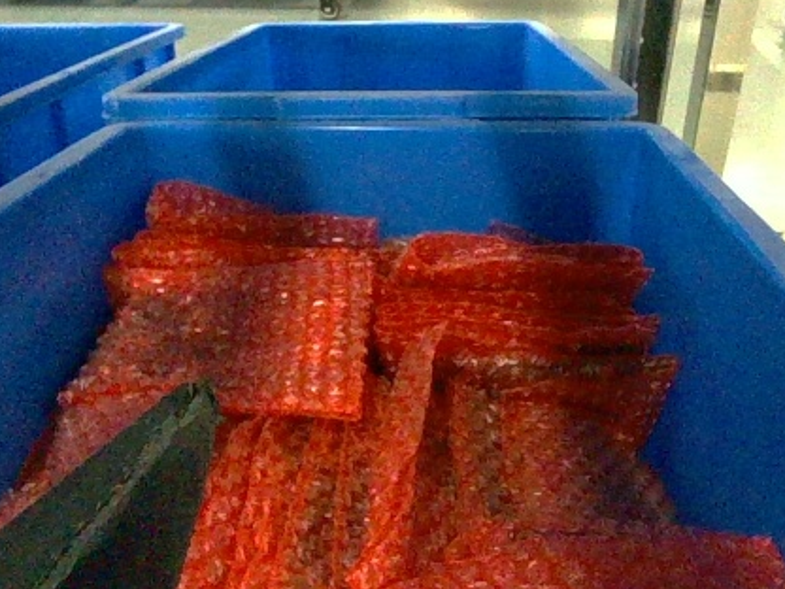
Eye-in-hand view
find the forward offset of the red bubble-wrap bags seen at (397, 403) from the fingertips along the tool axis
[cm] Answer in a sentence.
The red bubble-wrap bags seen at (397, 403) lie ahead of the gripper tips, along the gripper axis, by 17.0 centimeters.
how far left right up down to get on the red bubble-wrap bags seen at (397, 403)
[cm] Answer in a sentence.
To line the gripper up with the red bubble-wrap bags seen at (397, 403), it should move 3.4 centimeters to the left and 16.0 centimeters down.
